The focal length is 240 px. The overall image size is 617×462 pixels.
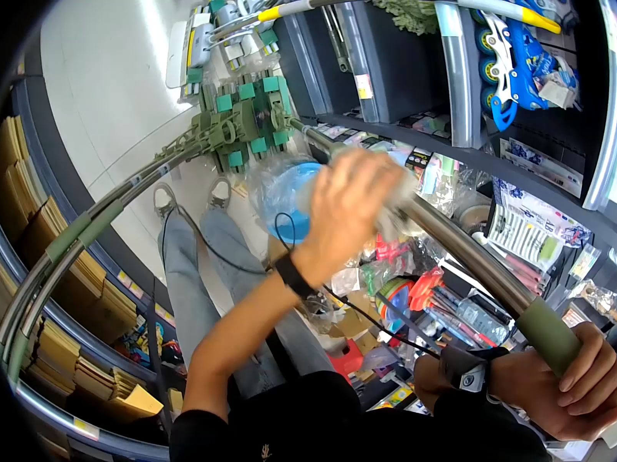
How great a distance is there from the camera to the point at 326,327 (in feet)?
4.778

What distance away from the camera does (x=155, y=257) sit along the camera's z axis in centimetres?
96.6

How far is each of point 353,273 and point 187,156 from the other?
3.477 feet

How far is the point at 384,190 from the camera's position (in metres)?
0.233

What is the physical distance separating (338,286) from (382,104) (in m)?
1.013

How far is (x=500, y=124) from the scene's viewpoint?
320 mm

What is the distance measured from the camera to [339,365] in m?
2.196

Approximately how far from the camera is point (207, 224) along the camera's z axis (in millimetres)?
898

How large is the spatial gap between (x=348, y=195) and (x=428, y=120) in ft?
1.829

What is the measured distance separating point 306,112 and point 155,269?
1006 millimetres

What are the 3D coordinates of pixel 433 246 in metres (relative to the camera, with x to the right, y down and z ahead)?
(0.514, 0.063, 0.885)

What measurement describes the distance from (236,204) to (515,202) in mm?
1250

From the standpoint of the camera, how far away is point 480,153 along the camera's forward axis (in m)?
0.356

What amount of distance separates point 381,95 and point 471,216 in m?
0.584

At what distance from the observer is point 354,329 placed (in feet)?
5.286

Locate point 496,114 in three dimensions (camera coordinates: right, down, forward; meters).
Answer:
(0.359, -0.235, 0.312)

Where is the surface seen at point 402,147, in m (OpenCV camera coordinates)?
(0.232, -0.213, 0.537)

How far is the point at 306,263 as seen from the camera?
0.290m

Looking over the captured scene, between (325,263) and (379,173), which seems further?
(325,263)
